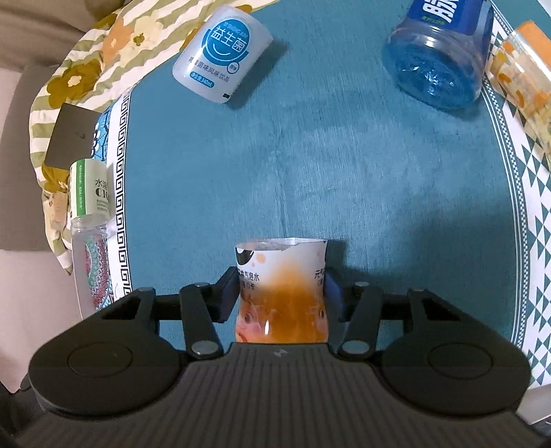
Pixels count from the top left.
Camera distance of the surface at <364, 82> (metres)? Roughly 0.168 m from the viewpoint.
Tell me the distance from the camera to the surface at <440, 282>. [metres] Its depth is about 0.140 m.
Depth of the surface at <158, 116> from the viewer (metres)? 0.273 m from the camera.
